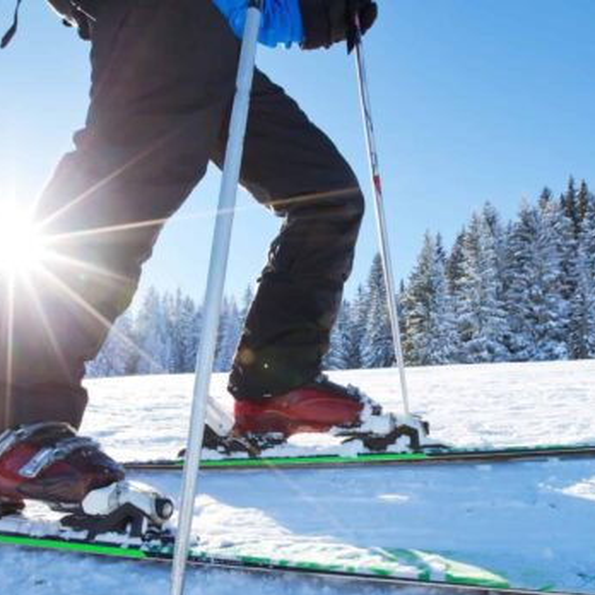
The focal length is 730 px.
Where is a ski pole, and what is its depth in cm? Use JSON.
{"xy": [382, 214], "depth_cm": 171.1}
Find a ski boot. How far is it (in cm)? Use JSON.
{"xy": [38, 477], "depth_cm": 100.4}
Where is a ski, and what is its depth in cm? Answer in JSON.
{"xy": [450, 573], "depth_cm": 82.6}
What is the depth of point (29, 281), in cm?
109.1
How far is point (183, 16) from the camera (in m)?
1.10
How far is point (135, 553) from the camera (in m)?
0.93
